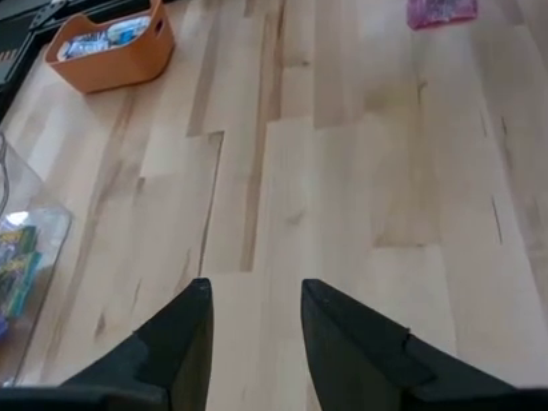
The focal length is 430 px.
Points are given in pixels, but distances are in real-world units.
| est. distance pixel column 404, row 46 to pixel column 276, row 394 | 32.7cm. |
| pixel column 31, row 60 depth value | 64.8cm. |
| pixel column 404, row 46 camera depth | 42.1cm. |
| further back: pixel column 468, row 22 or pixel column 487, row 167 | Pixel column 468, row 22. |
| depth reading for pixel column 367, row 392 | 7.1cm. |
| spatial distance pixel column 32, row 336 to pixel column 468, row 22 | 47.7cm. |
